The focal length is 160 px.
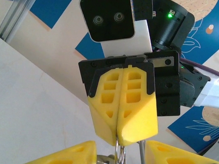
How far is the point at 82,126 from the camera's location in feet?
1.78

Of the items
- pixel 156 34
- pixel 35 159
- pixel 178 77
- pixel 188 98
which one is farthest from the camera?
pixel 35 159

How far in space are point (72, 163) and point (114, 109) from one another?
0.157 ft

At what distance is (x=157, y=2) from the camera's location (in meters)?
0.20

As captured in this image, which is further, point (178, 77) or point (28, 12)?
point (28, 12)

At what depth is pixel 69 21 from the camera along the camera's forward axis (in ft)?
2.05

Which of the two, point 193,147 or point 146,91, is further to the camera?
point 193,147

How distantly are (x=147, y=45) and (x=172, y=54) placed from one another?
0.085ft

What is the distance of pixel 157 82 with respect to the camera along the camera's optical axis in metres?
0.16

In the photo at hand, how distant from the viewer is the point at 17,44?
0.67m

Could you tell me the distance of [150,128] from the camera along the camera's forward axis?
111 millimetres

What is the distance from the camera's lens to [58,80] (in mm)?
709

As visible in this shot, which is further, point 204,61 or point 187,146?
point 187,146

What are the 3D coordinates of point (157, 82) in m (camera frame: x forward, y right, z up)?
(0.164, 0.049, -0.001)

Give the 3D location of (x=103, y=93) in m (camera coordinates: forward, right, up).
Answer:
(0.123, -0.005, -0.008)

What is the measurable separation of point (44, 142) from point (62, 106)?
16.2 centimetres

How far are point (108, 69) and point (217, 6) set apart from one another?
62.4 cm

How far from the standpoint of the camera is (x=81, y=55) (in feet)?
2.18

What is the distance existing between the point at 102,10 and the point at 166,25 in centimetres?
10.9

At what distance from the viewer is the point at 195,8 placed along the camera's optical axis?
0.57m

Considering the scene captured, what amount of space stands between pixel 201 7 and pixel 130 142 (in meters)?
0.64

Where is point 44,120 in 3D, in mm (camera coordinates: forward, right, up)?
(453, -180, -106)

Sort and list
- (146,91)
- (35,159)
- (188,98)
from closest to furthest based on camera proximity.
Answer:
1. (146,91)
2. (188,98)
3. (35,159)
